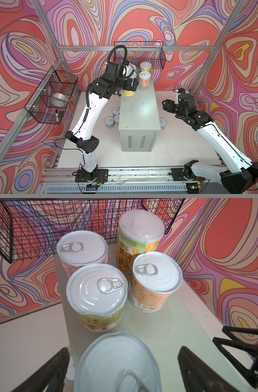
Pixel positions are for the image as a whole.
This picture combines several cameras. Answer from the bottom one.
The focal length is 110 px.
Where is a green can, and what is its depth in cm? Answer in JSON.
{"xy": [96, 293], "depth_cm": 13.5}
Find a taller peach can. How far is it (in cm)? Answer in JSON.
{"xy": [140, 228], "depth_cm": 16.8}
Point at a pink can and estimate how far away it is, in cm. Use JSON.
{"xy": [82, 249], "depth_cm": 16.9}
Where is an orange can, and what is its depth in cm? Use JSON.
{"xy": [155, 276], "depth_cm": 16.0}
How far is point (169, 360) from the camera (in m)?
0.163
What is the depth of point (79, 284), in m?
0.138
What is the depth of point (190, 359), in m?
0.076
